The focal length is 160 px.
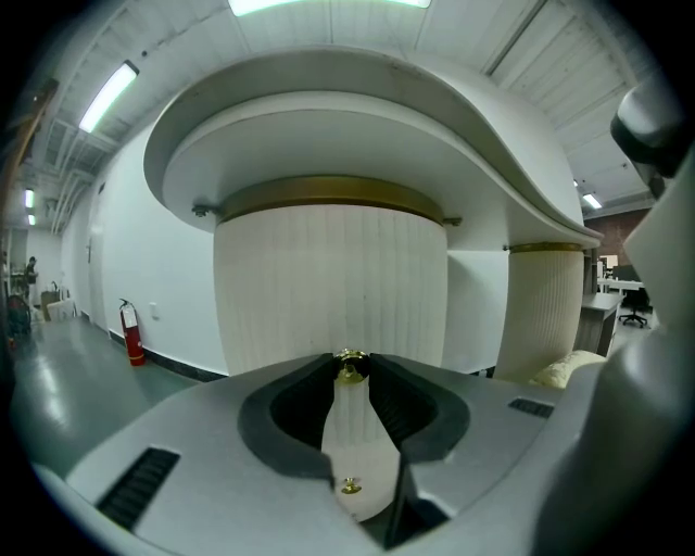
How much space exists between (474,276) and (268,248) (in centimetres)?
86.0

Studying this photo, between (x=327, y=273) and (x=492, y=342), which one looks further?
(x=492, y=342)

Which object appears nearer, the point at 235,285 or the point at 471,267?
the point at 235,285

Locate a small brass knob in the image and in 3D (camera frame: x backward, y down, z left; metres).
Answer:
(349, 370), at (-0.097, 0.061, 0.000)

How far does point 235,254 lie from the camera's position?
11.8 centimetres

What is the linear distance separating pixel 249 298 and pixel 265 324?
2.4 centimetres

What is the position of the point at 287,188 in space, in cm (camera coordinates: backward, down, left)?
(-10.9, -6.7, 4.6)

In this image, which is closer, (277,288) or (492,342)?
(277,288)

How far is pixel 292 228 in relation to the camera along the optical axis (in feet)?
0.37

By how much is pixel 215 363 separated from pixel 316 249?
3.391ft

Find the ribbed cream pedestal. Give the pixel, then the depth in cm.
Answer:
(326, 277), 11.4 cm

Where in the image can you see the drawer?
(350, 429)

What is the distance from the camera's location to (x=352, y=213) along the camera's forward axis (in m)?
0.11

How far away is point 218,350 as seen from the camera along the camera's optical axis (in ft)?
2.23

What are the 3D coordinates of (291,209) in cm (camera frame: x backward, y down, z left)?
(-11.1, -5.0, 4.2)

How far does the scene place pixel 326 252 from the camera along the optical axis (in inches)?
4.48

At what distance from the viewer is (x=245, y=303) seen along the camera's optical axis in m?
0.12

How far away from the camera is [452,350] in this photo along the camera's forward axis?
687mm

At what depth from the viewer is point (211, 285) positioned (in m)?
0.66

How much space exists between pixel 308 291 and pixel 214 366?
103.9cm
